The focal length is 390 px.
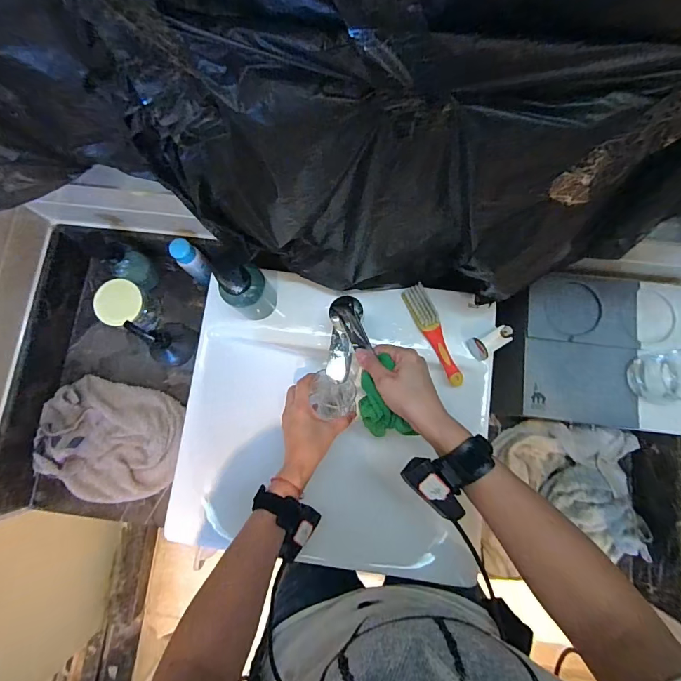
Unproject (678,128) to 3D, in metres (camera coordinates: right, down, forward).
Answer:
(0.224, -0.141, 0.264)

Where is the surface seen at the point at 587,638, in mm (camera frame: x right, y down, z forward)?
(207, 250, 344)

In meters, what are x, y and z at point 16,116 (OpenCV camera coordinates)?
(-0.294, -0.202, 0.344)

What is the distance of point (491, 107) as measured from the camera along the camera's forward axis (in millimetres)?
254

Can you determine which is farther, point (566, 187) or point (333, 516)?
point (333, 516)

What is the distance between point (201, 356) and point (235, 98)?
1.445 feet

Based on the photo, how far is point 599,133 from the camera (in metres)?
0.271

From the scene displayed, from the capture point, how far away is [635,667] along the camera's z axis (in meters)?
0.314

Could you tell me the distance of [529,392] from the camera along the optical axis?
2.025ft

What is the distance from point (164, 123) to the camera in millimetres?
289

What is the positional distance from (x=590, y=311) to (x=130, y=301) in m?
0.771

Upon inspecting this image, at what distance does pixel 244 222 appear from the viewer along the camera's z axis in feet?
1.432

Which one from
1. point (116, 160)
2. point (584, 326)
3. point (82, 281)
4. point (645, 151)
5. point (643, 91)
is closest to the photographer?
point (643, 91)

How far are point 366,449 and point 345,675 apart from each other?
42.5cm

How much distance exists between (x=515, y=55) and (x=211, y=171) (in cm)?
24.9

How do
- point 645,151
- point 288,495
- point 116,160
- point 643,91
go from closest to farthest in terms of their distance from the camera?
1. point 643,91
2. point 645,151
3. point 116,160
4. point 288,495

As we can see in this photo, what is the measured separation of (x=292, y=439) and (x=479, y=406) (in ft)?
0.952

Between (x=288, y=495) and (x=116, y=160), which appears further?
(x=288, y=495)

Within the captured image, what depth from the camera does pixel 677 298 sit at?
639mm

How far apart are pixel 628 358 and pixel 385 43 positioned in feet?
1.994

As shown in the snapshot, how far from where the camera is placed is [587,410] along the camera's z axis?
0.618 meters

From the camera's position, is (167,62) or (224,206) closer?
(167,62)

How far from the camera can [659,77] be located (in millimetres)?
234
